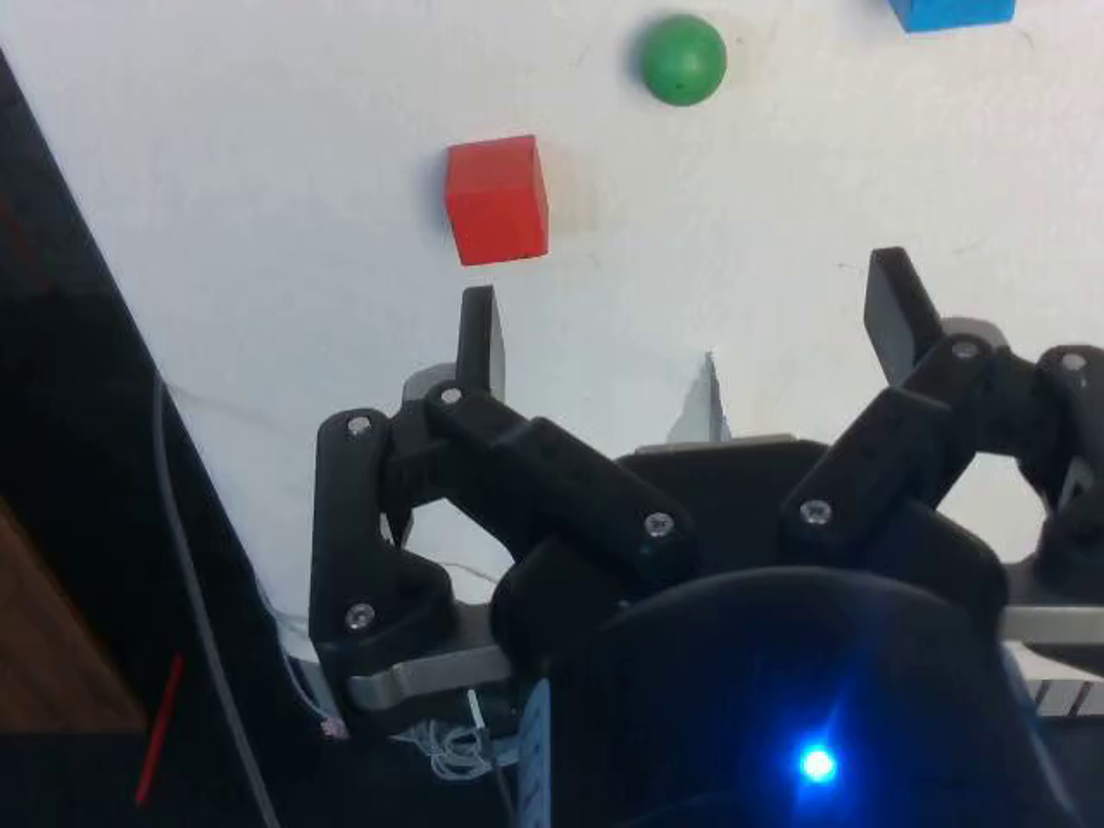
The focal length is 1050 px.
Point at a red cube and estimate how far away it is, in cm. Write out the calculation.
Pixel: (495, 197)
Endpoints: (487, 140), (503, 261)
Apparent size = √((503 − 487)² + (261 − 140)²) = 122 px
Real size ≈ 6.8 cm
Depth = focal length × real size / apparent size = 1050 × 6.8 / 122 = 58.5 cm
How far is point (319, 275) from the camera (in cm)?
66.0
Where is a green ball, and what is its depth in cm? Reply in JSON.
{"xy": [680, 61], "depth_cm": 51.6}
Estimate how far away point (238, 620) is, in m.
1.19
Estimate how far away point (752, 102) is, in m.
0.57
